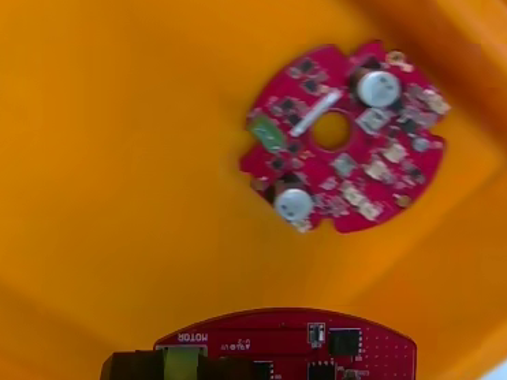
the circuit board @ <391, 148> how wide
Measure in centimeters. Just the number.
8.8
